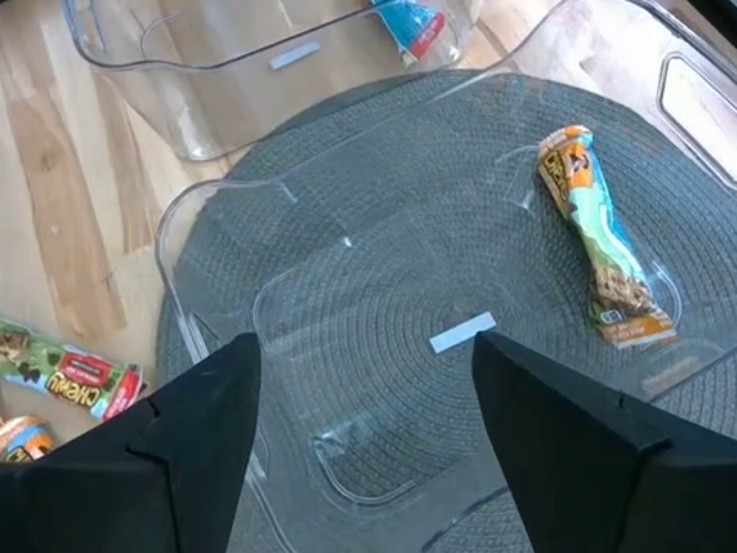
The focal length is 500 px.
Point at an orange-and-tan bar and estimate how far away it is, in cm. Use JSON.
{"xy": [602, 248], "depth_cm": 26.9}
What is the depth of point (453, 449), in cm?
27.0
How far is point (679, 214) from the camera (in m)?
0.301
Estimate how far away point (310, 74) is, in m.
0.367
